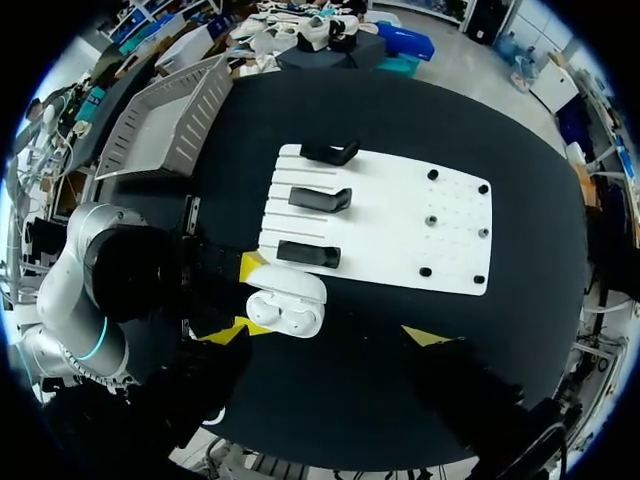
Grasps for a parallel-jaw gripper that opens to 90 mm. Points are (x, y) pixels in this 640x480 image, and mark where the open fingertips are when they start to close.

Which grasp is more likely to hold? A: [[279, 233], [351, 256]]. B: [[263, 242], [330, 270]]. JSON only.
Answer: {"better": "A", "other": "finger_hits_object"}

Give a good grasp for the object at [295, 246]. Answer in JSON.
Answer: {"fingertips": [[274, 256], [350, 256]]}

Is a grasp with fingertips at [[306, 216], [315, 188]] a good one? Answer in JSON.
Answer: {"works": true}

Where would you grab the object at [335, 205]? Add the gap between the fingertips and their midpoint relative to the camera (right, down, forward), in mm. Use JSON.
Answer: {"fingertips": [[318, 221], [324, 186]], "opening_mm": 42, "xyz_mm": [-3, -54, 236]}

